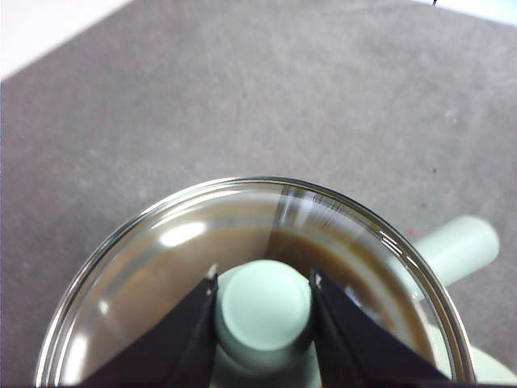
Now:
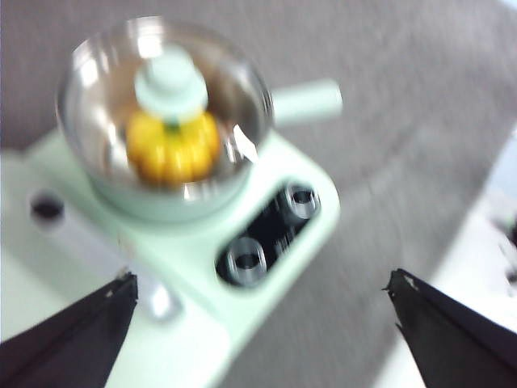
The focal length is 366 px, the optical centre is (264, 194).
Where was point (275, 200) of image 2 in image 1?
out of view
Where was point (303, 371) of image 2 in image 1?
out of view
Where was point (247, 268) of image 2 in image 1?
out of view
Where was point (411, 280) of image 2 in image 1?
on the gripper
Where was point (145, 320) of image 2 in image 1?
out of view
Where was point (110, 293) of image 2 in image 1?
on the gripper
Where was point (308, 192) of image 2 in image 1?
out of view
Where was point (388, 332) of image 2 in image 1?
out of view
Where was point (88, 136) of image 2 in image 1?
out of view
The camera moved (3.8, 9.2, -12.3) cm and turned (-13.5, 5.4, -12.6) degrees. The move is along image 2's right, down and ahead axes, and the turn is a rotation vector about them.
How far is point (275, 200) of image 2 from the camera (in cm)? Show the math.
In image 1: out of view, so can't triangulate
Estimated depth ≈ 36.1 cm
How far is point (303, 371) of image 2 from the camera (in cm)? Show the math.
In image 1: out of view, so can't triangulate
Estimated depth ≈ 36.5 cm
